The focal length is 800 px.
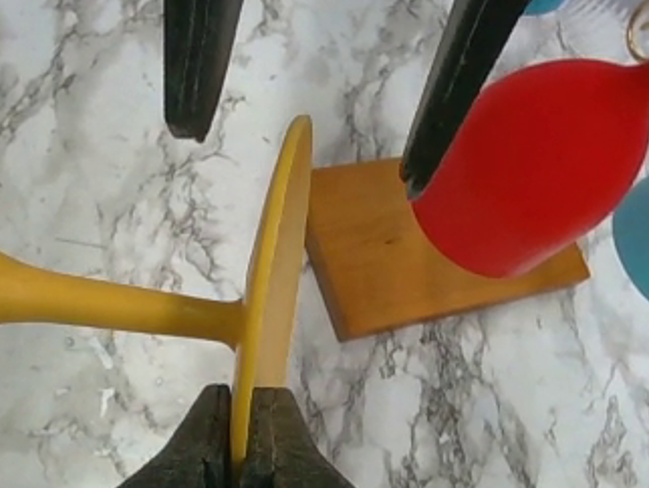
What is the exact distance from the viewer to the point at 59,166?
1.660 feet

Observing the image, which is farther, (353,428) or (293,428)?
(353,428)

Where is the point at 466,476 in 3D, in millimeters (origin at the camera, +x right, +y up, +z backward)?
(94, -155, -522)

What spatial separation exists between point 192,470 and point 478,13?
8.2 centimetres

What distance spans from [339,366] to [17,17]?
0.322 metres

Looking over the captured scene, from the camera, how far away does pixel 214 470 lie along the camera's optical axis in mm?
100

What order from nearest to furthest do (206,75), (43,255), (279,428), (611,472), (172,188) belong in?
(279,428) → (206,75) → (43,255) → (172,188) → (611,472)

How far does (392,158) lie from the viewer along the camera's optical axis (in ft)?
1.999

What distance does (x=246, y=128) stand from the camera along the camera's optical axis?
573 mm

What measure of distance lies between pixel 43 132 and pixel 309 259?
7.63 inches

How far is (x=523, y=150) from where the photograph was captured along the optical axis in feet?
1.076

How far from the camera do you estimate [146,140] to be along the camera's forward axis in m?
0.538

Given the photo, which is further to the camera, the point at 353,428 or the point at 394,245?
the point at 394,245

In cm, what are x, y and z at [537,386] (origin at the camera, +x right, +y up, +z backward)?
(15.3, -10.3, -57.3)

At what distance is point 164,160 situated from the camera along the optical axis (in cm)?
53.7

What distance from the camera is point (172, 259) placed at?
1.669 ft

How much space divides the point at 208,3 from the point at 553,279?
1.650 ft

